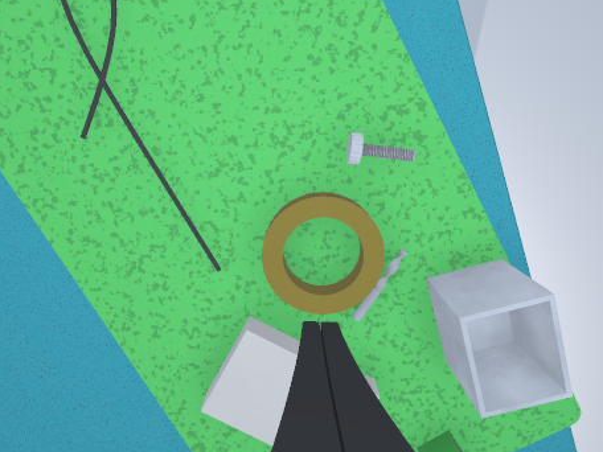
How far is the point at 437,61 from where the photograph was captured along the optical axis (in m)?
0.37

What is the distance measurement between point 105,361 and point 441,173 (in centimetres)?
39.4

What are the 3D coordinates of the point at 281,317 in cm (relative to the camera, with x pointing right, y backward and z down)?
(-2.2, -43.1, 9.3)

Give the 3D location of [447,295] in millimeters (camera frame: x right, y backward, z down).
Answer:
(130, -378, 61)

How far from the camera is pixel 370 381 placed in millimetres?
439

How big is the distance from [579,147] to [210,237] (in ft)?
4.08

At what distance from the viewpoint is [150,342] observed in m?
0.44

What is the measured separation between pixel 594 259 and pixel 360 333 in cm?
121.3

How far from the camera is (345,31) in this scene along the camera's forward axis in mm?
363

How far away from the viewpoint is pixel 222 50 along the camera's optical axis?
366 millimetres

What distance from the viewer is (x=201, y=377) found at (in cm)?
44.7

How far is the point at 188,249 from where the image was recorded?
412mm

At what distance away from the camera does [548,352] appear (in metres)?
0.37
